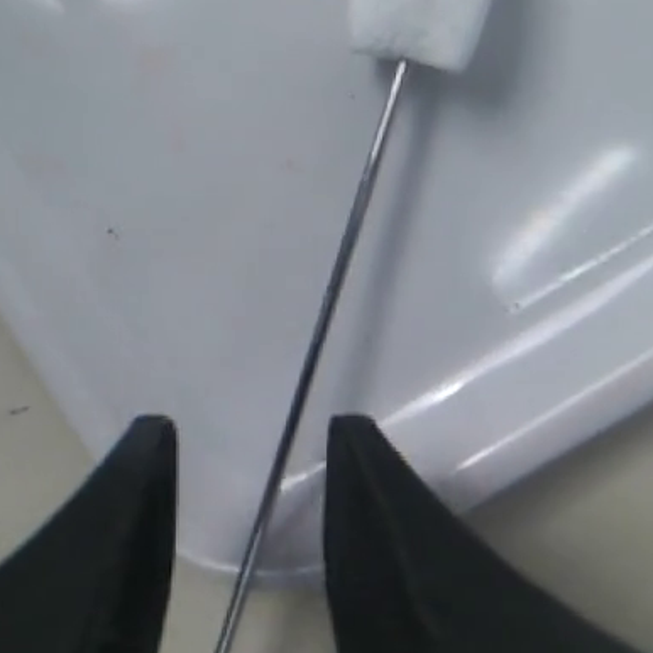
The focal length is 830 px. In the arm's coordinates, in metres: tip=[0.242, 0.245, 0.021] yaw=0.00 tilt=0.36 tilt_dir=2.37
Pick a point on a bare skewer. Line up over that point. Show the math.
Bare skewer: pixel (335, 273)
Spot straight below the gripper: (294, 415)
Error right in the picture ~ 0.006 m
Error up in the picture ~ 0.026 m
Picture right, in the arm's axes = (cos(yaw), sin(yaw)) = (cos(0.00), sin(0.00)) = (1.000, 0.000)
Picture up, in the arm's axes = (-sin(yaw), cos(yaw)) = (0.000, 1.000)
Move = error right * picture right + error up * picture up = 0.006 * (1.000, 0.000) + 0.026 * (0.000, 1.000) = (0.006, 0.026) m
Goal = tip + move = (0.242, 0.245) + (0.006, 0.026) = (0.248, 0.271) m
Length of the move = sqrt(0.006**2 + 0.026**2) = 0.027 m
Already lined up (within 0.02 m)? 0.027 >= 0.02, so no
